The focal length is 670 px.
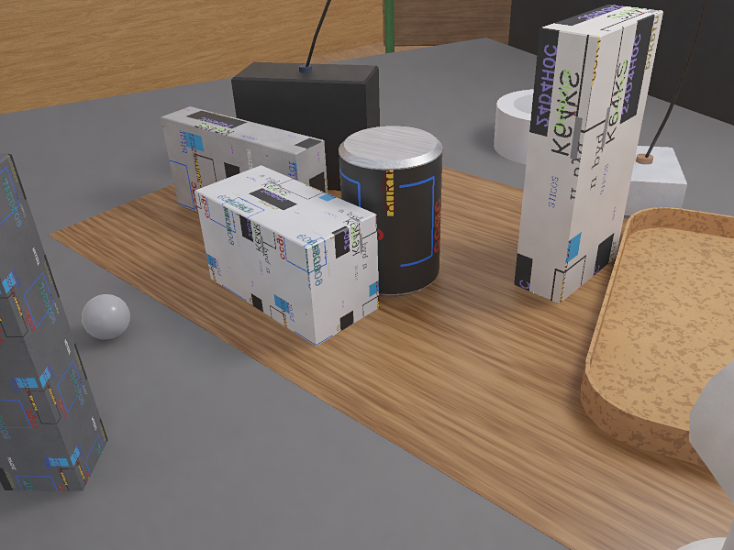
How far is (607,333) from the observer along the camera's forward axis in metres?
0.456

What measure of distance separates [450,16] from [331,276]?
69.59 inches

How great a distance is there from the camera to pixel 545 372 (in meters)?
0.429

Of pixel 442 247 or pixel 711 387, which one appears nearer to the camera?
pixel 711 387

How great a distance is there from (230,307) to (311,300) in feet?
0.303

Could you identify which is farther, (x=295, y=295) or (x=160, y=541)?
(x=295, y=295)

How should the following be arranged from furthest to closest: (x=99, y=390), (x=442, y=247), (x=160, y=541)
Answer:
(x=442, y=247)
(x=99, y=390)
(x=160, y=541)

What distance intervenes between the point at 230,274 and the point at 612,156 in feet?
0.944

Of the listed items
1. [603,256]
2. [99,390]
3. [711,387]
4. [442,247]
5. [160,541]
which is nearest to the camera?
[711,387]

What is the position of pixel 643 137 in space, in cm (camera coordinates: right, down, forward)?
(31.4, -15.7, 76.2)

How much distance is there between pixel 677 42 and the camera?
2.918ft

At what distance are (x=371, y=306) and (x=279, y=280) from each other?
0.235 ft

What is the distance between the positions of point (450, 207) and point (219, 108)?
416mm

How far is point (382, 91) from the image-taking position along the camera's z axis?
36.91 inches

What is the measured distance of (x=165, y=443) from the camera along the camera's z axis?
15.31 inches

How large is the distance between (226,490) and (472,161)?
470mm

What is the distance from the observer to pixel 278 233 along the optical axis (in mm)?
435

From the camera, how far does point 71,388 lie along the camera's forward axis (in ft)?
1.142

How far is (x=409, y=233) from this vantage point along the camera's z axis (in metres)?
0.475

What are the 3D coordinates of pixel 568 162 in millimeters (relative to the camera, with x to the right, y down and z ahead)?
(131, -73, 437)

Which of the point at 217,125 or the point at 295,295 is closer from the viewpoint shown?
the point at 295,295

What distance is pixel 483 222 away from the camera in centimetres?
60.2

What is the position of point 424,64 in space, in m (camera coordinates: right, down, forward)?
(0.089, -0.327, 1.044)
